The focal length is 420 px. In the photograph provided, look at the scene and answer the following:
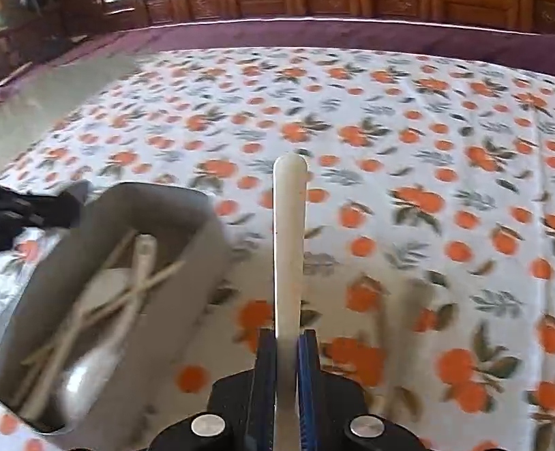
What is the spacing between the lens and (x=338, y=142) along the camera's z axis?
0.434m

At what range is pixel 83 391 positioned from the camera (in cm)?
22.5

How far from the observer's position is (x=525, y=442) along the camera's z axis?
0.186 meters

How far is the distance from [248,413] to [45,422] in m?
0.241

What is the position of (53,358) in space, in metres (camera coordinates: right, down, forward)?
(-0.167, 0.097, 0.269)

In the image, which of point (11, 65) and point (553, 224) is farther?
point (11, 65)

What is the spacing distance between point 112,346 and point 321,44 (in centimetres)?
92.8

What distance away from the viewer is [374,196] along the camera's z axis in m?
0.361

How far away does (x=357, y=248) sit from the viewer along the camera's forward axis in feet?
1.046

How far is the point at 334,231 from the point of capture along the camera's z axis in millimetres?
337

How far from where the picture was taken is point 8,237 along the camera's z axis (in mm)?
163

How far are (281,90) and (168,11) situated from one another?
121.3 centimetres

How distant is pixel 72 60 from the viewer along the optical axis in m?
1.368

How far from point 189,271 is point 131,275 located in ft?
0.258

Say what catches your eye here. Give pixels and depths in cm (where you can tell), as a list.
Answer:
- white-handled fork (290, 258): 13.0 cm
- white spoon (98, 361)

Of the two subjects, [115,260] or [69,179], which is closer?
[115,260]

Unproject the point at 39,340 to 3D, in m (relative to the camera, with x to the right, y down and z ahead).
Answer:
(-0.189, 0.089, 0.285)

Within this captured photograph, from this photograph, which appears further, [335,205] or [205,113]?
[205,113]
